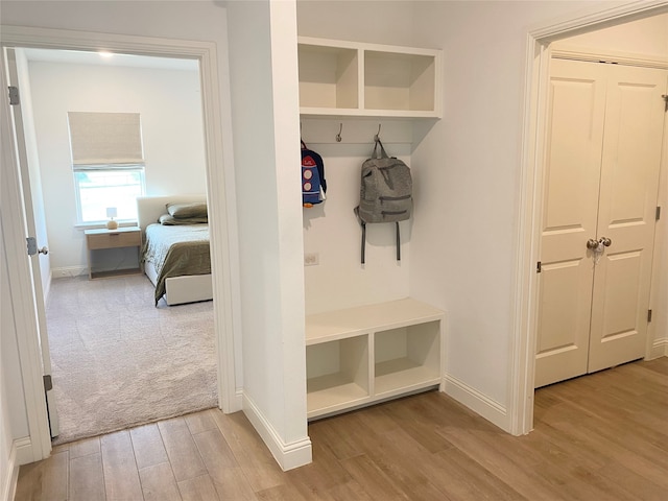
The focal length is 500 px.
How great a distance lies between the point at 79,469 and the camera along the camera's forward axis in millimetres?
2365

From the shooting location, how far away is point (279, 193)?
2.11 metres

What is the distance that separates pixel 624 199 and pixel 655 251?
1.71ft

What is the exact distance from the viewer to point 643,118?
318 cm

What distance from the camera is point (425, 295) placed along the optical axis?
3164mm

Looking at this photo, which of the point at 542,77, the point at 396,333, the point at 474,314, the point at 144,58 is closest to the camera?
the point at 542,77

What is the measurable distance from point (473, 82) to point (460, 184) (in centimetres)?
53

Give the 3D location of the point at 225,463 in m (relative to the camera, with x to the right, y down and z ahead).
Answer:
(-0.52, 1.02, 2.39)

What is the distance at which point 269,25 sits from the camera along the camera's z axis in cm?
200

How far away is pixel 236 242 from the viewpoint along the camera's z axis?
274 centimetres

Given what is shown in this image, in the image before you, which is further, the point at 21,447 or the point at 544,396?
the point at 544,396

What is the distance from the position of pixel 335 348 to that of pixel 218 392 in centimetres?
75

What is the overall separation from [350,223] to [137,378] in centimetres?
179

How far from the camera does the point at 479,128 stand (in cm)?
260

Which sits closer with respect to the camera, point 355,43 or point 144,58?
point 355,43

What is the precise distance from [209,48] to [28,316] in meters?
1.57

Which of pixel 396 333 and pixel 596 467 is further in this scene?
pixel 396 333

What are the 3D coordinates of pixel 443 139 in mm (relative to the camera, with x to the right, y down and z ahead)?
(626, -638, 2873)

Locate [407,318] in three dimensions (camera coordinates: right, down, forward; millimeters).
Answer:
(427, 397, 2904)

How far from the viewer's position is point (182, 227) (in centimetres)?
619

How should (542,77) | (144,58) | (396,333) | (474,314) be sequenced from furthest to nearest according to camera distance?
1. (144,58)
2. (396,333)
3. (474,314)
4. (542,77)

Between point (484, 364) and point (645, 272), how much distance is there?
1537 millimetres

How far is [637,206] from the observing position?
10.8ft
